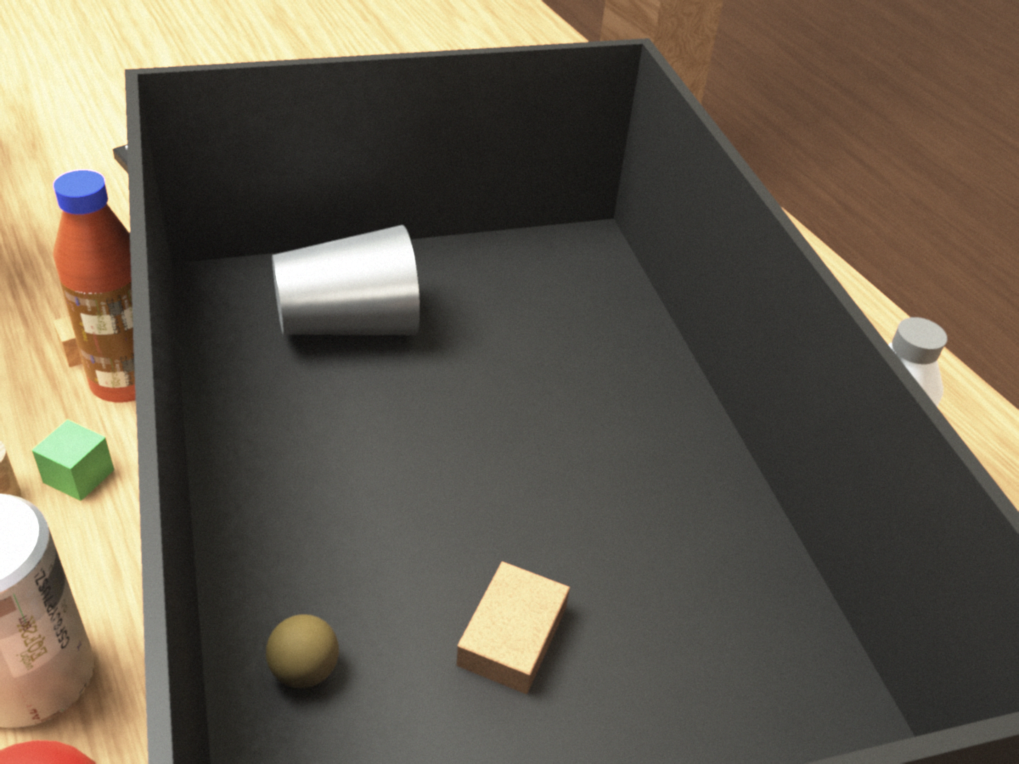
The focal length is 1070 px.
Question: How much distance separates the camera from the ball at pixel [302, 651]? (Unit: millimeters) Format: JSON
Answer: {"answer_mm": 576}

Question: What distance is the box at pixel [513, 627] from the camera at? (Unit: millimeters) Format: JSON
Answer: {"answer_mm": 613}

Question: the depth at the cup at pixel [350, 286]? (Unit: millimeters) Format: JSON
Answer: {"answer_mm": 762}

